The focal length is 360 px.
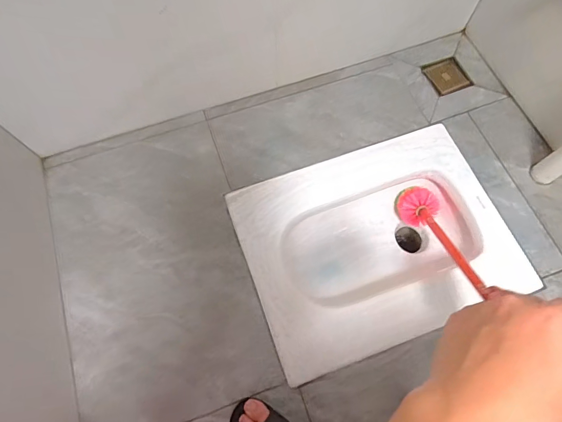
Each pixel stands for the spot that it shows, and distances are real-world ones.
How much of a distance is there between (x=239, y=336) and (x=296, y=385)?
0.444 ft

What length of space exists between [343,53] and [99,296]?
2.594ft

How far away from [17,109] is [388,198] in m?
0.860

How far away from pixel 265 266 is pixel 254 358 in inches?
6.85

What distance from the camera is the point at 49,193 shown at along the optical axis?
80.0 centimetres

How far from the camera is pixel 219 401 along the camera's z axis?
64.3cm

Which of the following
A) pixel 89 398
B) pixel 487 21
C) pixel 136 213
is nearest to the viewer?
pixel 89 398

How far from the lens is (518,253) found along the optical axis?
739 mm

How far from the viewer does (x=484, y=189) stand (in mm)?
789

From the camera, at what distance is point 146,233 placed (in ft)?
2.529

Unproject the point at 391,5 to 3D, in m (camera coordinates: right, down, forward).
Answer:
(0.261, -0.484, 0.852)

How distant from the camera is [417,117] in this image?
869mm

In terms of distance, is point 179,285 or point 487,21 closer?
point 179,285

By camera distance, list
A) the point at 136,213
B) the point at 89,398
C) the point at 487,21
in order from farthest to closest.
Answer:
1. the point at 487,21
2. the point at 136,213
3. the point at 89,398

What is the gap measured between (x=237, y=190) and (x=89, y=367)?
43.3 centimetres

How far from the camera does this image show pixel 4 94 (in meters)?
0.705

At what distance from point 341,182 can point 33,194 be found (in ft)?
2.138

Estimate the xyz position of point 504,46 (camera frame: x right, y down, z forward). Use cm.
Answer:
(52.8, -38.8, 85.5)

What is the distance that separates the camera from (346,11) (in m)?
0.862

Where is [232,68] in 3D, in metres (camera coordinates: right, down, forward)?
(-0.117, -0.345, 0.880)

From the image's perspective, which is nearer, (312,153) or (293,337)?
(293,337)

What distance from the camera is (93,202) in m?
0.790

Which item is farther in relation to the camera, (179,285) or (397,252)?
(397,252)
